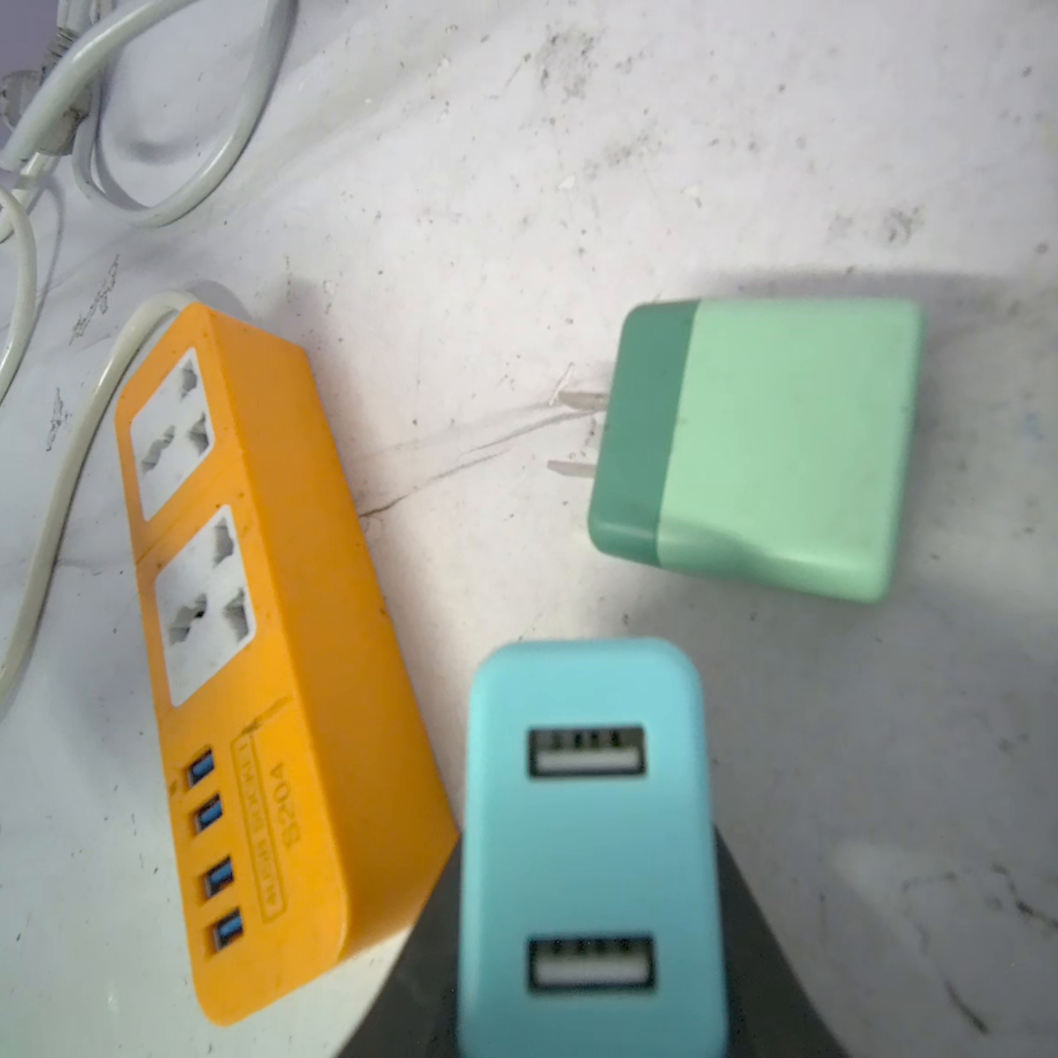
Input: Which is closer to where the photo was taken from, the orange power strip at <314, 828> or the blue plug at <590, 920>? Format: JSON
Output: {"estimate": "blue plug"}
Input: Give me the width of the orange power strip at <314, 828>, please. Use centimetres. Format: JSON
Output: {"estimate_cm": 6.0}
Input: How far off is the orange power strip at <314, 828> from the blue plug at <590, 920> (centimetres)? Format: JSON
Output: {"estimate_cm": 7.8}
